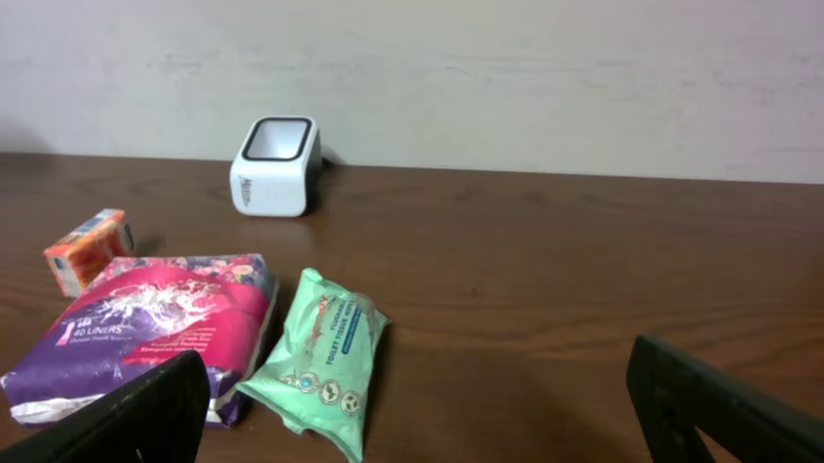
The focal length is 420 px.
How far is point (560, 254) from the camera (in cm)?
41.2
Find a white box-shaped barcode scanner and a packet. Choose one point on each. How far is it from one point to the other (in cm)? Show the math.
White box-shaped barcode scanner: pixel (278, 160), depth ≈ 46.6 cm
Packet: pixel (310, 381), depth ≈ 24.3 cm
Gap in the image plane ≈ 18.8 cm
Depth gap = 46.6 - 24.3 = 22.3 cm
Distance = √(gap in the image plane² + depth gap²) = √(18.8² + 22.3²) = 29.2 cm
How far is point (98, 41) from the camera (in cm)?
56.4
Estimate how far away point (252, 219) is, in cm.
48.2
